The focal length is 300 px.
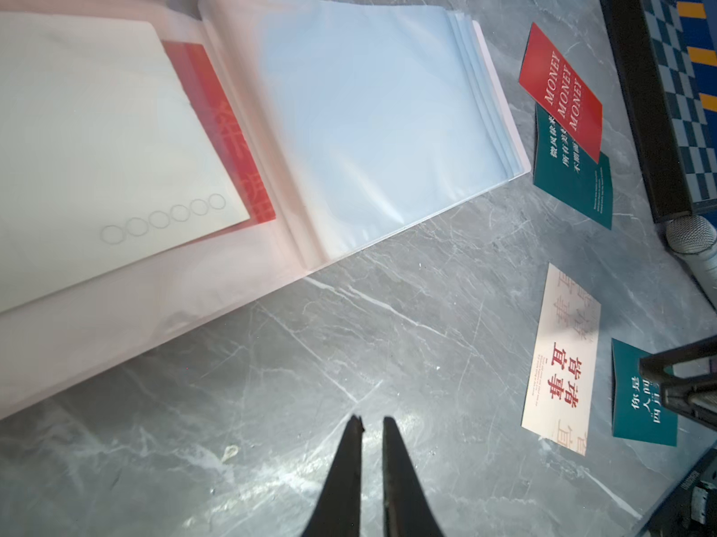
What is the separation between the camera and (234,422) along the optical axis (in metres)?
0.16

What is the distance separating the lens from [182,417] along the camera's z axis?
0.483 ft

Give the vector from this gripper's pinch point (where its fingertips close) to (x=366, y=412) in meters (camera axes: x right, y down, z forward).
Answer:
(0.000, 0.034, 0.090)

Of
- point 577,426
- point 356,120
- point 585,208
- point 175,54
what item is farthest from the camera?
point 585,208

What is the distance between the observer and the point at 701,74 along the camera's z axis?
0.46m

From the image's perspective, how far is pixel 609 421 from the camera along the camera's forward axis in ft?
0.96

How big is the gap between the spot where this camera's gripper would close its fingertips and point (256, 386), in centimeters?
8.9

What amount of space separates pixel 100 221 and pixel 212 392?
8.6cm

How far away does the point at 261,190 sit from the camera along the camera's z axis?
156mm

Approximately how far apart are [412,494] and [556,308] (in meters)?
0.28

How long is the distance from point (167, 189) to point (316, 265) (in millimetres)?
74

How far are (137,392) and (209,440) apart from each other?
1.51 inches

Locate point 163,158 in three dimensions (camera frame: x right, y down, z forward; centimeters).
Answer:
(-8.3, -4.4, 13.2)

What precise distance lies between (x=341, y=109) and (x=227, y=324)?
0.14 metres

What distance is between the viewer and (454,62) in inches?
9.98

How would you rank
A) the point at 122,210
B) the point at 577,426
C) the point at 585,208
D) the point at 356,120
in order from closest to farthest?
1. the point at 122,210
2. the point at 356,120
3. the point at 577,426
4. the point at 585,208

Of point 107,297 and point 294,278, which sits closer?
point 107,297

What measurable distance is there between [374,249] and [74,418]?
163 mm

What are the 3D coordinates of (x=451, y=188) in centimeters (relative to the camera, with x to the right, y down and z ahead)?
(6.7, -5.5, 21.4)

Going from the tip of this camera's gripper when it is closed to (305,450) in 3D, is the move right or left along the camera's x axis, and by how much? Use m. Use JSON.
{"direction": "left", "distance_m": 0.034}

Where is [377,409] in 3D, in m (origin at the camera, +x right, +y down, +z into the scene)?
(0.012, 0.083, 0.189)

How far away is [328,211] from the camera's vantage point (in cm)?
16.9

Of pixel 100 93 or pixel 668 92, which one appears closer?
pixel 100 93

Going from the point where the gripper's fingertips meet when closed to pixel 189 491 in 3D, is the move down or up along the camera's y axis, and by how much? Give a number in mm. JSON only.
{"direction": "down", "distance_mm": 48}

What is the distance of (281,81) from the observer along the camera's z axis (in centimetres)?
16.9

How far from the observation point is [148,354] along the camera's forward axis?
145 millimetres

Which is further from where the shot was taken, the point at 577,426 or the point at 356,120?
the point at 577,426
